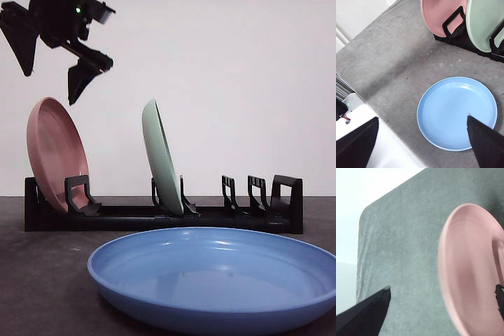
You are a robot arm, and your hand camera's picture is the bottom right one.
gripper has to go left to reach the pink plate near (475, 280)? No
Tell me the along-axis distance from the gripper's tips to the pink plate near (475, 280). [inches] 3.6 inches
